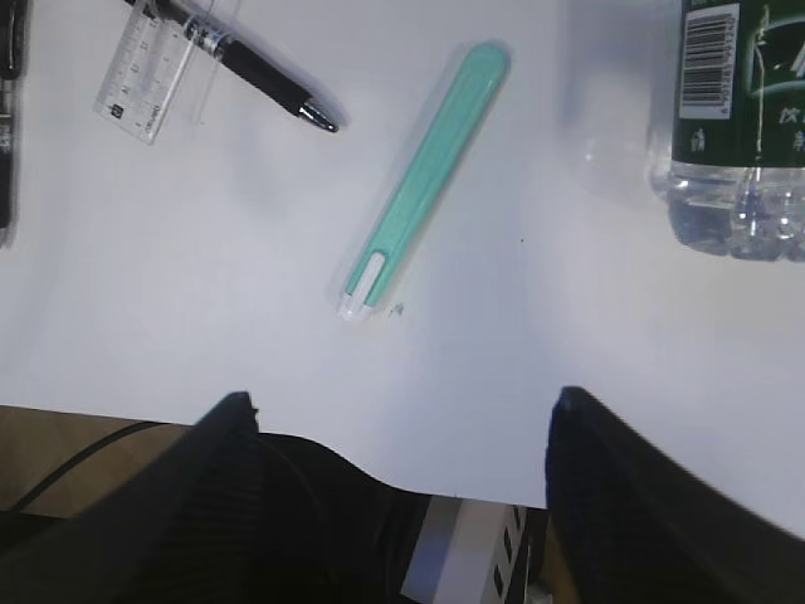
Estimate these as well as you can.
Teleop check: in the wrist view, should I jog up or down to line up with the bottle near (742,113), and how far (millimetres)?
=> Up 43 mm.
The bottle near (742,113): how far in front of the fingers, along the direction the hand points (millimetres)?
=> 77 mm.
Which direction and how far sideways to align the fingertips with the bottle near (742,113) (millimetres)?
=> Right 99 mm.
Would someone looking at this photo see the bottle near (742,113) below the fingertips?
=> No.
